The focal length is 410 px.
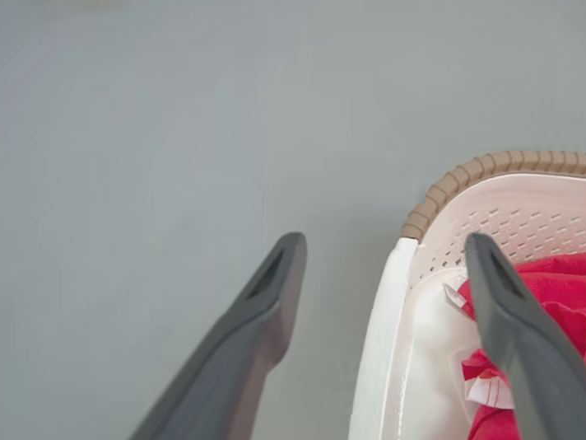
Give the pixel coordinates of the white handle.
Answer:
[373, 369]

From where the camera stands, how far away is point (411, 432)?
0.750 ft

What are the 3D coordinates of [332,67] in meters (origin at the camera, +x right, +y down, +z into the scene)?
(0.033, -0.129, 0.343)

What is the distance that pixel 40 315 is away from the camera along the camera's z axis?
0.289m

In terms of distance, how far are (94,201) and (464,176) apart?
10.13 inches

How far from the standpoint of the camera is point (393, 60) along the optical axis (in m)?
0.343

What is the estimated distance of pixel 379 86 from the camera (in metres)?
0.335

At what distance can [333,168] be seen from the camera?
0.313 metres

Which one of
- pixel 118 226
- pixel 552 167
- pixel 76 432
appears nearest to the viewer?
pixel 552 167

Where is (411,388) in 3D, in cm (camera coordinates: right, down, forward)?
(7.1, 10.2, 23.5)

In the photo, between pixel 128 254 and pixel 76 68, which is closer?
pixel 128 254

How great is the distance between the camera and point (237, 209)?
0.306 m

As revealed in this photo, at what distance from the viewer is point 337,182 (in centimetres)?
30.9

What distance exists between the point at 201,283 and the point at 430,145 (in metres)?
0.202

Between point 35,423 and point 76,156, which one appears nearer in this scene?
point 35,423

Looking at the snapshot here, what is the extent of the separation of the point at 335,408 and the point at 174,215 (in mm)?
173

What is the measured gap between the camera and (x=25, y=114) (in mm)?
340

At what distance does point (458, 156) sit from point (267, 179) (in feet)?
0.500
